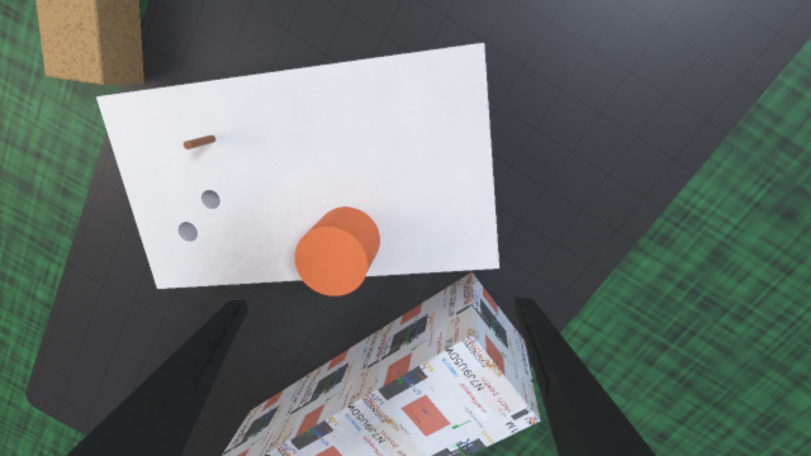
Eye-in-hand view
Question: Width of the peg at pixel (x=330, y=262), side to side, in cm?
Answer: 3 centimeters

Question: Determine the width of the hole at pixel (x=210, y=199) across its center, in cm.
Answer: 1 centimeter

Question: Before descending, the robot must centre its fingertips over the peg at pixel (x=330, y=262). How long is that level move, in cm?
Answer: 4 centimeters

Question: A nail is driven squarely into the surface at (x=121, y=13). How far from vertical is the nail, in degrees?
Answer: 90°

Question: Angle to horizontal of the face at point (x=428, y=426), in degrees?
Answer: 0°

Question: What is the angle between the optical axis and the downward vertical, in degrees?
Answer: 20°

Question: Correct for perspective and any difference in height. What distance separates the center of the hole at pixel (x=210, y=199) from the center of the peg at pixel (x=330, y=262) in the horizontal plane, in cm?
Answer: 7 centimeters

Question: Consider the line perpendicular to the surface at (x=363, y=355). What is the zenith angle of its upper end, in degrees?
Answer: 90°

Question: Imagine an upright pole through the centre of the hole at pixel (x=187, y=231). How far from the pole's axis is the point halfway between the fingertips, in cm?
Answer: 13 centimeters

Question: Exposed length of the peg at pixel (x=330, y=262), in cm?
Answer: 3 centimeters

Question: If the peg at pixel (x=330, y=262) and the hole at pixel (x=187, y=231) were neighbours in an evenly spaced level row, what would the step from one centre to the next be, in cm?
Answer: 9 centimeters

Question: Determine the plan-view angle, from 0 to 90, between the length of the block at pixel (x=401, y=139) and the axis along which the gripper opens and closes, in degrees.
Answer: 6°

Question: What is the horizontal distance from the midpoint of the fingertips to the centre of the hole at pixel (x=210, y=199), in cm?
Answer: 11 centimeters

